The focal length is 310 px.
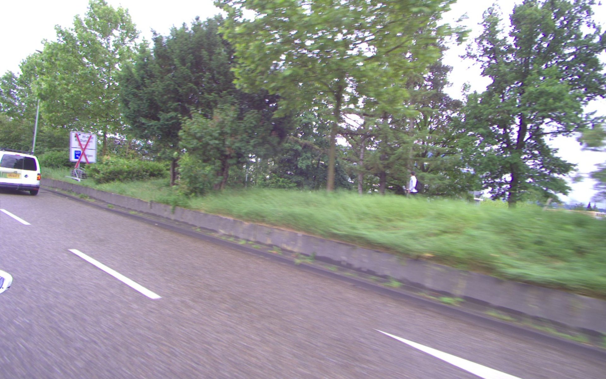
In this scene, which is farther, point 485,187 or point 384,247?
point 485,187

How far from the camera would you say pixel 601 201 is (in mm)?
6344

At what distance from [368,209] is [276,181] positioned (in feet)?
74.6

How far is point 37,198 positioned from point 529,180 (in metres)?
33.5

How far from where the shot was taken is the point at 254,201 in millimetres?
9348

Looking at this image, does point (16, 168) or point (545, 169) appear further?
point (545, 169)

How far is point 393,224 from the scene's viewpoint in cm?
693

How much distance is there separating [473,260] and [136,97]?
43.2 ft

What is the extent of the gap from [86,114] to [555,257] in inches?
994

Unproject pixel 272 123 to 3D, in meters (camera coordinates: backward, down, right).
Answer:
(-13.34, -3.05, -1.38)

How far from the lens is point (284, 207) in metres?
8.46

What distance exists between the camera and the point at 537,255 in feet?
17.0

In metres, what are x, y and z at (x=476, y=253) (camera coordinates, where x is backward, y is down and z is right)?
(-5.25, 0.89, 2.91)

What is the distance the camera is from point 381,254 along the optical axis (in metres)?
6.23

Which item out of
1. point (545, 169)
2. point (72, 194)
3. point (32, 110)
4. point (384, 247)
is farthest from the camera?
point (545, 169)

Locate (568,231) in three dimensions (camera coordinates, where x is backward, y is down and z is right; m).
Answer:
(-5.63, 0.59, 4.78)

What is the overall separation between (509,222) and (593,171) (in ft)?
8.70

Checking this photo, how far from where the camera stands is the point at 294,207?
8.26 m

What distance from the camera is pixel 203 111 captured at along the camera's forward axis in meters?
12.7

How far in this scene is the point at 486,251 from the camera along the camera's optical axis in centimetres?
521

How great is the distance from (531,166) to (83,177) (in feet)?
110

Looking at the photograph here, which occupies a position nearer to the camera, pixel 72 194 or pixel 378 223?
pixel 378 223

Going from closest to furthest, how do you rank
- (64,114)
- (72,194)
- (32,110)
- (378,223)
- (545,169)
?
(378,223) < (72,194) < (64,114) < (32,110) < (545,169)
